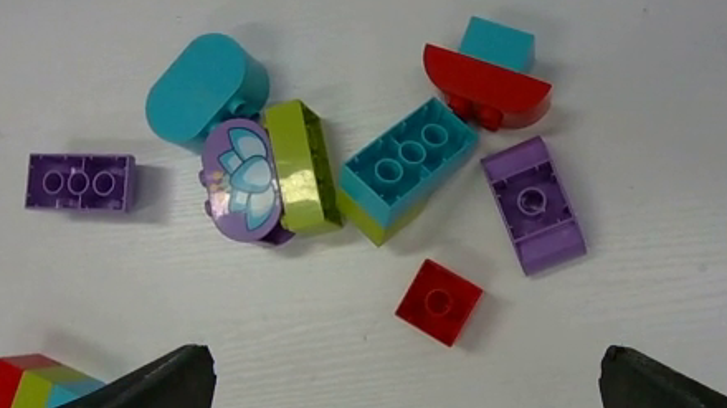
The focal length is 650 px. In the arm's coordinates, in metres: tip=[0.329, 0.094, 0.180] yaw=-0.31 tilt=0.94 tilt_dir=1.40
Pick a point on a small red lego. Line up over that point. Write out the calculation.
Small red lego: pixel (440, 301)
Spot straight below the gripper: (478, 335)
Offset right in the image ≈ -0.017 m
Offset up in the image ≈ 0.017 m
Image right, in the arm's axes = (cos(yaw), sin(yaw)) = (cos(-0.31), sin(-0.31)) = (0.952, -0.305)
Image up, in the arm's axes = (-sin(yaw), cos(yaw)) = (0.305, 0.952)
Move = offset right · image right + offset up · image up = -0.017 · (0.952, -0.305) + 0.017 · (0.305, 0.952) = (-0.011, 0.021) m
Target = tip + move = (0.329, 0.094) + (-0.011, 0.021) = (0.318, 0.115) m
Length of the move = √((-0.011)² + 0.021²) = 0.024 m
Lined up before moving (within 0.02 m)? 0.024 ≥ 0.02, so no
